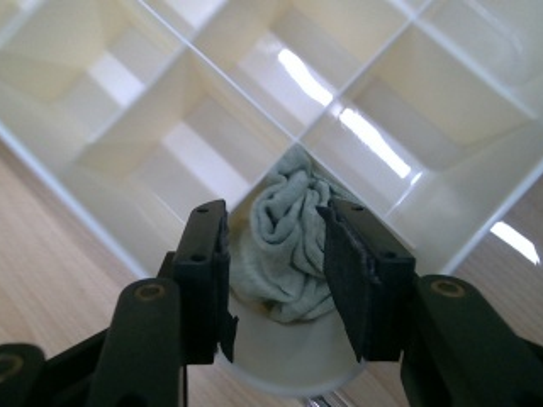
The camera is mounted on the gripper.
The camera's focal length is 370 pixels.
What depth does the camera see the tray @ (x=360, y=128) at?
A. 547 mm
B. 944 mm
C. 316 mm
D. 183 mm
D
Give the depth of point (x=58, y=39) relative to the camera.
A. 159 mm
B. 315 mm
A
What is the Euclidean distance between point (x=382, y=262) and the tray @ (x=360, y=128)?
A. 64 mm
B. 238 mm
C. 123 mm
C
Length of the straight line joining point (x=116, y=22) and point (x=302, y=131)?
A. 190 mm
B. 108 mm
B
